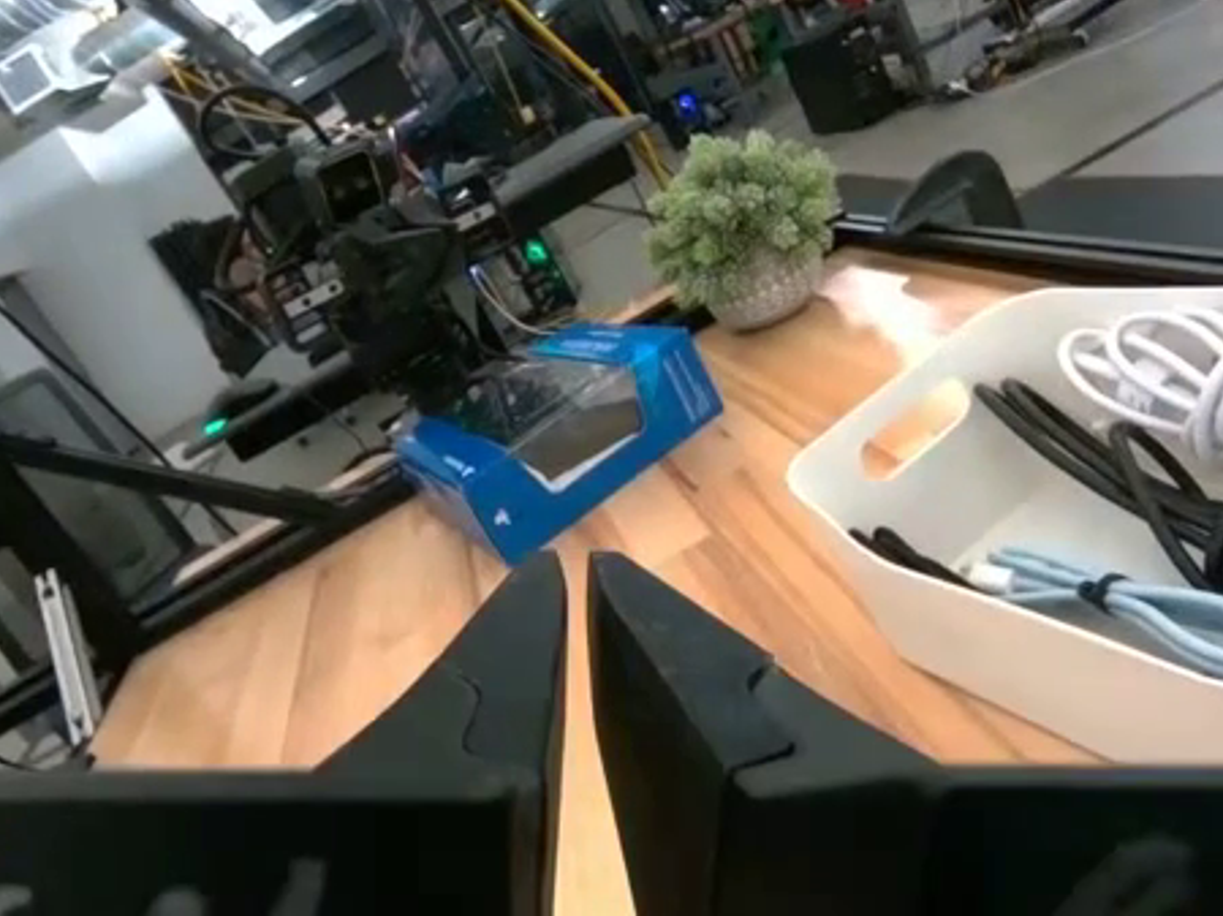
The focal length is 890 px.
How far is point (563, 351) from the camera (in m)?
0.661
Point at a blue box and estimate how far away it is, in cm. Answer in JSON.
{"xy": [574, 414], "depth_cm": 56.8}
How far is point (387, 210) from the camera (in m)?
0.604
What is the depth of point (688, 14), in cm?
501.9
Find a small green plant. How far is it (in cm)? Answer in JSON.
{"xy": [743, 207], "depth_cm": 61.6}
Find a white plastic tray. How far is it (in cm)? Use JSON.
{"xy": [979, 496], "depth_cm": 35.2}
